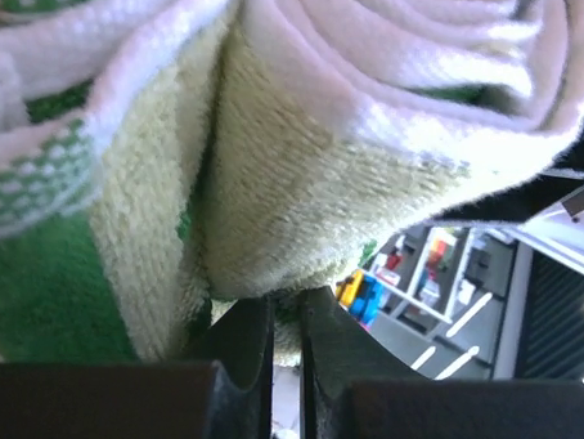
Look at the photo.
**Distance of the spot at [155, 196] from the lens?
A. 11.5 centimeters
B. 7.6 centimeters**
B

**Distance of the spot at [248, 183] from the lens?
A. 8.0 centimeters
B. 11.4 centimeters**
A

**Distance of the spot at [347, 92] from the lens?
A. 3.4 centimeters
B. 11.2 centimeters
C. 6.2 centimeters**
C

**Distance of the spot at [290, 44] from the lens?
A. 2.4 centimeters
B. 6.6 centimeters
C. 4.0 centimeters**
B

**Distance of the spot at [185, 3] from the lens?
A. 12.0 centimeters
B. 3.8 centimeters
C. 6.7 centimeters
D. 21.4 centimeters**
C

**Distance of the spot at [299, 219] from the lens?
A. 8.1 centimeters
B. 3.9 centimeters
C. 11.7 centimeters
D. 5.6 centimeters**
A

